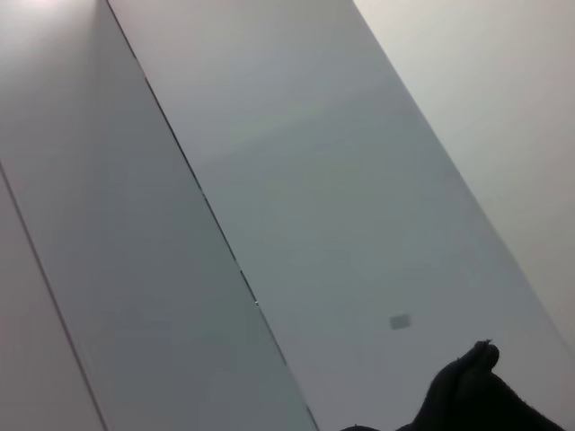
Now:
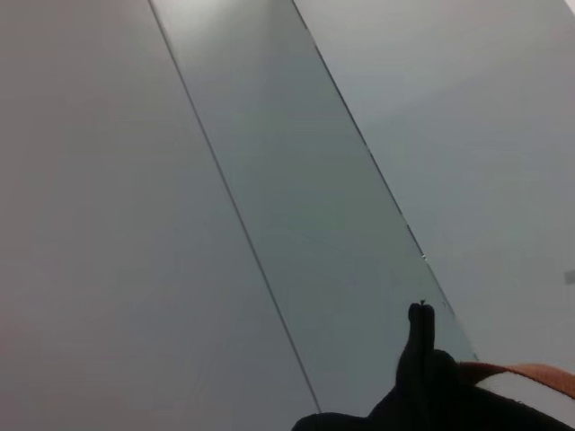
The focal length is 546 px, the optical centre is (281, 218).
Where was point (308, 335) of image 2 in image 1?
[123, 406]
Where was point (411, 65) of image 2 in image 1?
[246, 108]
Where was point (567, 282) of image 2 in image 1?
[393, 328]
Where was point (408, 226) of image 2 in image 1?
[242, 274]
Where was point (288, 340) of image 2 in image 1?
[97, 416]
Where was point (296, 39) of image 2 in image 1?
[123, 69]
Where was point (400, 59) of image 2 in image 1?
[235, 101]
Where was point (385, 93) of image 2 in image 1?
[220, 135]
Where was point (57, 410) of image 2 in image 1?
out of view
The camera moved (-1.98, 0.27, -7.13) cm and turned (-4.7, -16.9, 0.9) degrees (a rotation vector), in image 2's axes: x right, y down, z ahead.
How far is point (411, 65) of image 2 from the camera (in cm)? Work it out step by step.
In image 1: (246, 108)
Lens distortion: small
Without the rotation = (246, 108) rotated by (4.7, 16.9, -0.9) degrees = (408, 56)
Parallax in y = 56 − 65 = -9 px, too small to triangulate
Estimated depth ≈ 102.0 cm
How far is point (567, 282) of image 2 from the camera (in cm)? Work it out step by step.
In image 1: (393, 328)
Lens distortion: small
Without the rotation = (393, 328) rotated by (4.7, 16.9, -0.9) degrees = (576, 288)
Parallax in x = 576 − 567 = 9 px, too small to triangulate
Estimated depth ≈ 87.8 cm
